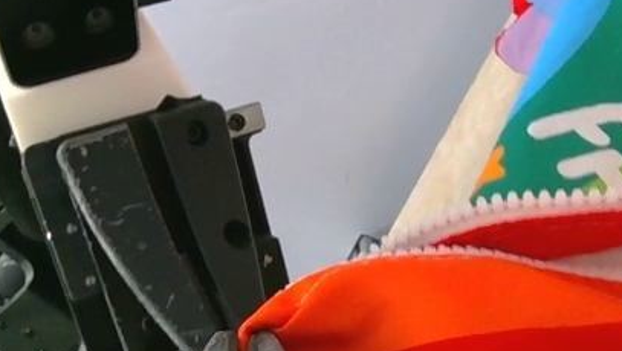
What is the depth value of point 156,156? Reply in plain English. It's roughly 0.198 metres from the lens.
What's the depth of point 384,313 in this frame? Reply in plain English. The camera is 0.135 metres from point 384,313.
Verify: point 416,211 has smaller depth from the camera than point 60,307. Nope
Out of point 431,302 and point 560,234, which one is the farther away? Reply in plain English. It would be point 560,234.
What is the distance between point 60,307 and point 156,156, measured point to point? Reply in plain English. My estimate is 0.129 metres.
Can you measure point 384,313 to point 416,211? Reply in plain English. About 0.438 metres.
